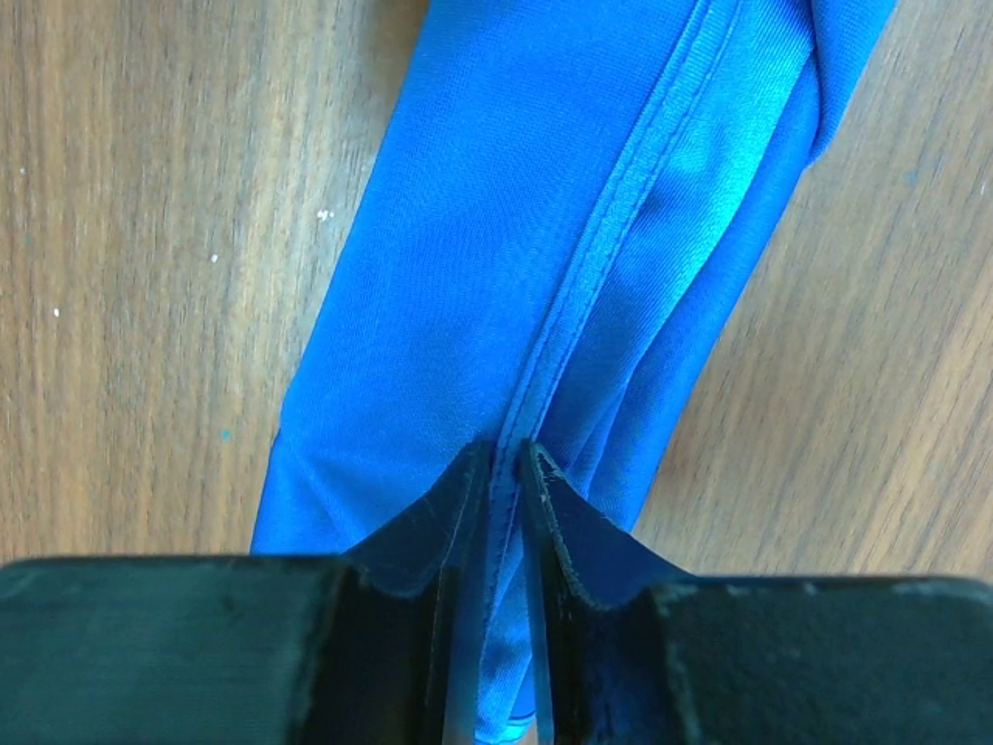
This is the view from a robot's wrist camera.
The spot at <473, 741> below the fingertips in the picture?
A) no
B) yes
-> B
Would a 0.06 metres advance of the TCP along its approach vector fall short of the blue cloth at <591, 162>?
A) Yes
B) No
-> B
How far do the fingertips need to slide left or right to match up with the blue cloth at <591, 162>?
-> 0.018 metres right
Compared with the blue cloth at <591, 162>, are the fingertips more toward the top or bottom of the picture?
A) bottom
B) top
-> A
